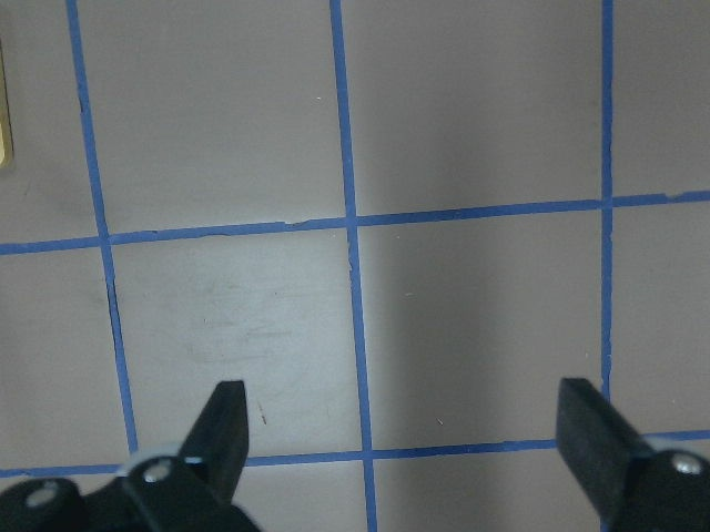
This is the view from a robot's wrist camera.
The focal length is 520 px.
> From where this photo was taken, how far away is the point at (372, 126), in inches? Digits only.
19.3
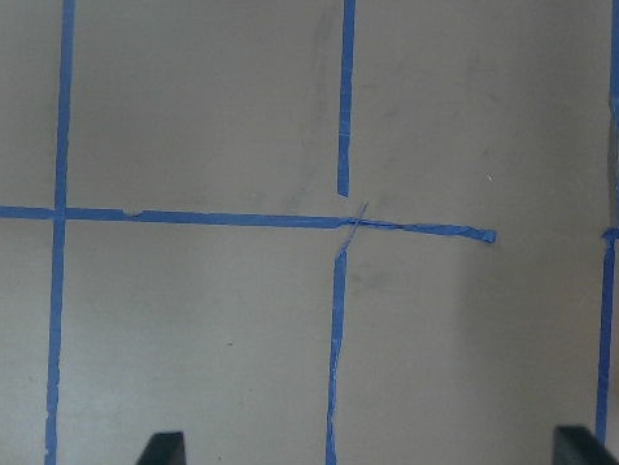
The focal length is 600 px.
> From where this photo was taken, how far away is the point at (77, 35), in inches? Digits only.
20.3
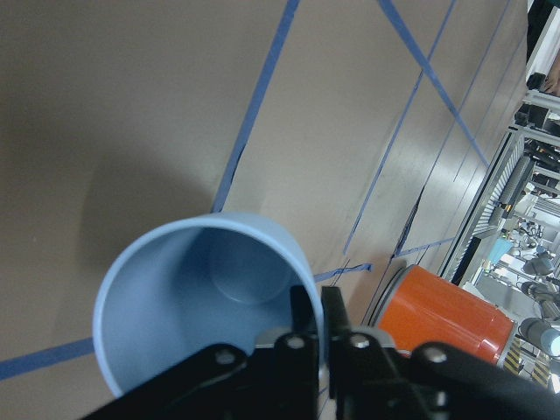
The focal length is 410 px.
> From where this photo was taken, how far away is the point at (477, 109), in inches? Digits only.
28.4
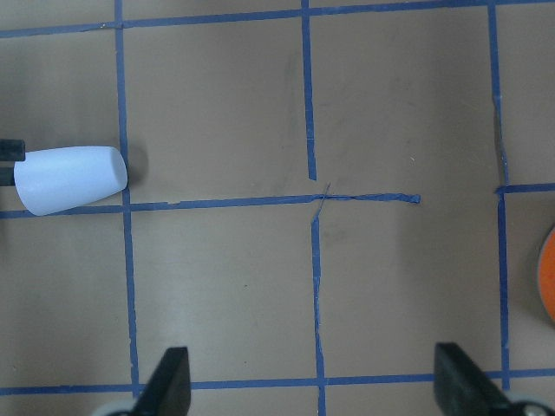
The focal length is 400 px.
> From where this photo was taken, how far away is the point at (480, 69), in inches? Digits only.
19.9
